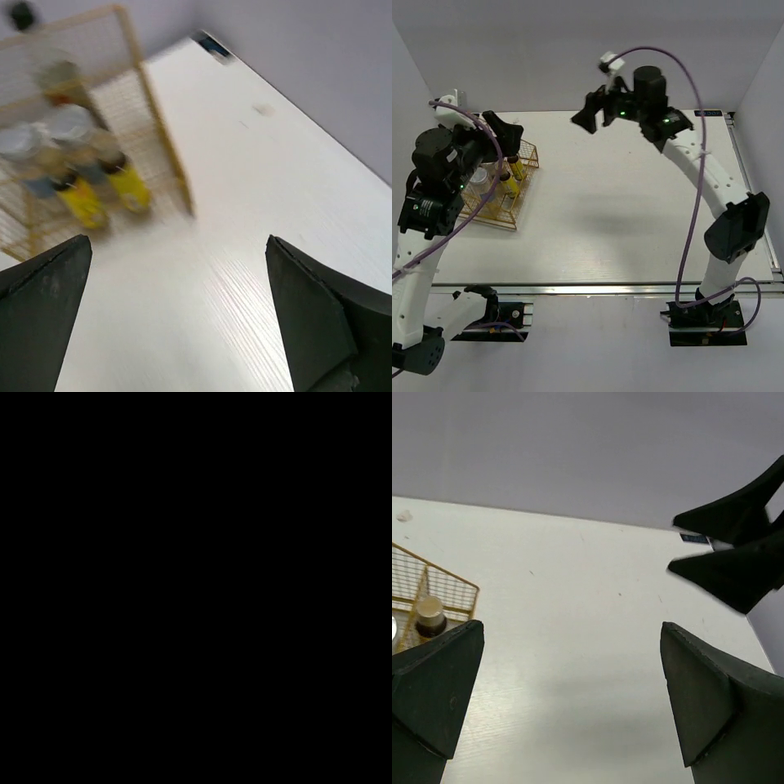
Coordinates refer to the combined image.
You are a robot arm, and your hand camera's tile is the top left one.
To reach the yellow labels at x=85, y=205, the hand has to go left.
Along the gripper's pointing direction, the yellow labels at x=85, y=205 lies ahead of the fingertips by 20.9 centimeters.
